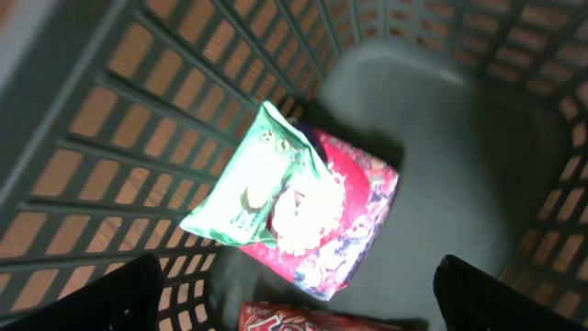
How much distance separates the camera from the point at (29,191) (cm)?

14.5 cm

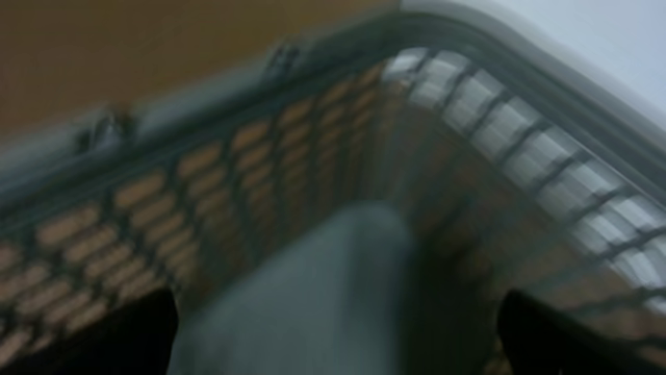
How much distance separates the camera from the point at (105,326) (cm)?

7.2 cm

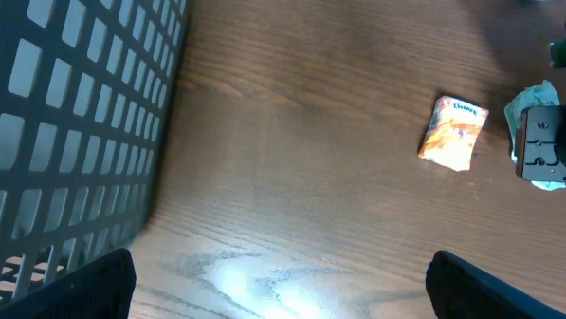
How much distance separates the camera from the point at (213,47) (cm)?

38.8 cm

